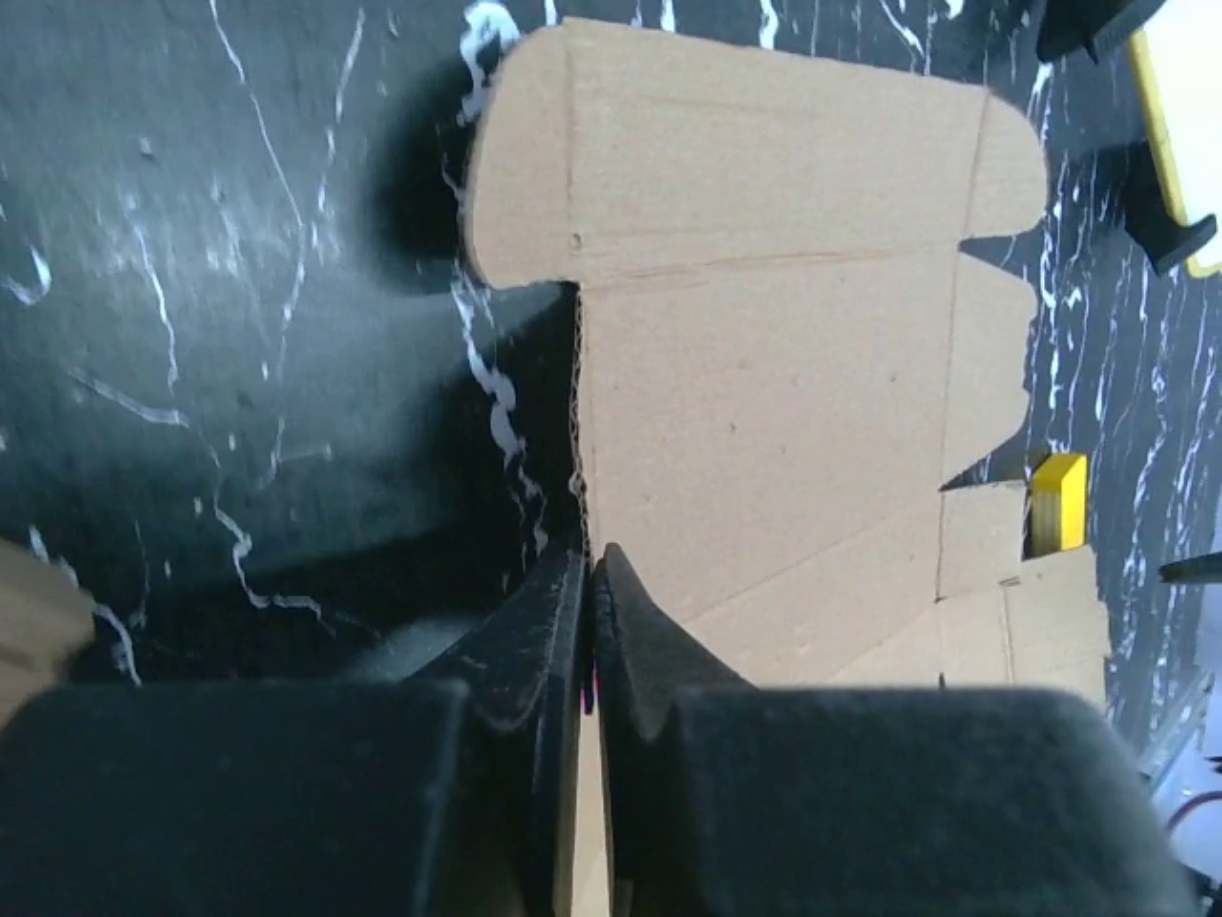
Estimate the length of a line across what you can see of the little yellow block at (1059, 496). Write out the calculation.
True span ≈ 4.7 cm
Edge pixels: (1059, 453), (1059, 551)
Apparent span = 551 − 453 = 98 px
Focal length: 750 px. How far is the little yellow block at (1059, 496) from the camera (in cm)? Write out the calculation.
Distance = focal length × true span / apparent span = 750 × 4.7 / 98 = 36.0 cm
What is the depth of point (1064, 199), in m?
0.325
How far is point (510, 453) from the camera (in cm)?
15.9
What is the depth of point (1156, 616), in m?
0.570
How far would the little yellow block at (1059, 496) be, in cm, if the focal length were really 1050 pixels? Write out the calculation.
Distance = focal length × true span / apparent span = 1050 × 4.7 / 98 = 50.4 cm
